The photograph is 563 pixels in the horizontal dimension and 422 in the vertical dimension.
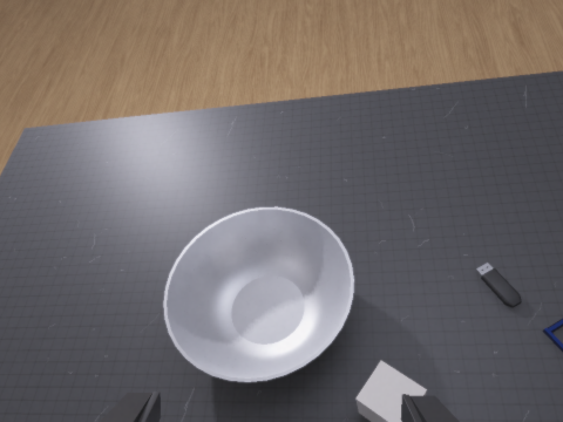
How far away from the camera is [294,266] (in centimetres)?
54.4

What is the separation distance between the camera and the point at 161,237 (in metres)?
0.61

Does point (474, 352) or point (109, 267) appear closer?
point (474, 352)

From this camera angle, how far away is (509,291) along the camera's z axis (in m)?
0.48

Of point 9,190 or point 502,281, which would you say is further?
point 9,190

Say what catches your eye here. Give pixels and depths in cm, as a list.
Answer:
- block (386, 394): 41.4 cm
- plug (499, 285): 48.9 cm
- bowl (258, 294): 53.6 cm

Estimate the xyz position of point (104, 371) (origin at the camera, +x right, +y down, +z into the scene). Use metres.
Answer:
(-0.186, 0.168, 0.520)

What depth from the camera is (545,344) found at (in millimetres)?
456

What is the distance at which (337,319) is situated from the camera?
1.536ft

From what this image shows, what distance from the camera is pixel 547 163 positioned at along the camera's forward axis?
1.885 ft

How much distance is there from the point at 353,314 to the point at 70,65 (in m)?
2.34

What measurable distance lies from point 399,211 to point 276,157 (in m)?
0.18

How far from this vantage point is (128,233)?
0.63 meters

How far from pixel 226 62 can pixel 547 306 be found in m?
1.93

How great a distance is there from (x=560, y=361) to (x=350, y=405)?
0.19 meters

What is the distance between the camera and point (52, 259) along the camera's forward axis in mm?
625

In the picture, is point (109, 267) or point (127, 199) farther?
point (127, 199)

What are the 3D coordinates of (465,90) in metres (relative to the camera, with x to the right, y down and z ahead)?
(0.246, -0.162, 0.669)
